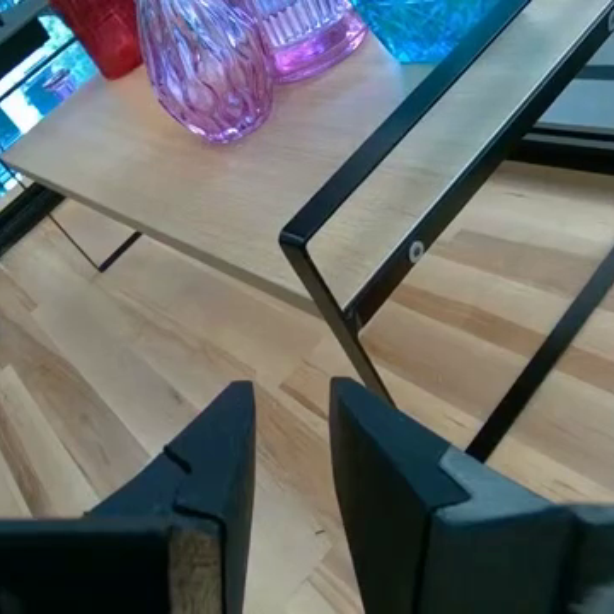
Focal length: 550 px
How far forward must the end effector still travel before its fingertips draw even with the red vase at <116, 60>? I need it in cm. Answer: About 39.0 cm
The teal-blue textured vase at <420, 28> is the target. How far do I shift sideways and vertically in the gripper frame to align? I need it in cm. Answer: Right by 6.4 cm and up by 8.4 cm
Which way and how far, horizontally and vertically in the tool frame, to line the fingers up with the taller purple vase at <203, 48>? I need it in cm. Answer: Left by 2.7 cm and up by 7.8 cm
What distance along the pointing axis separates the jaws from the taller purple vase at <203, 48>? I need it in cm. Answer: About 17.5 cm
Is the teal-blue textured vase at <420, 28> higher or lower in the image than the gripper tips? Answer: Higher
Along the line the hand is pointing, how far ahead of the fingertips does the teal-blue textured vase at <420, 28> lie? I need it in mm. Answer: About 159 mm
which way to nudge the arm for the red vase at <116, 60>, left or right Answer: Left
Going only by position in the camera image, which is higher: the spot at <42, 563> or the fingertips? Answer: The fingertips
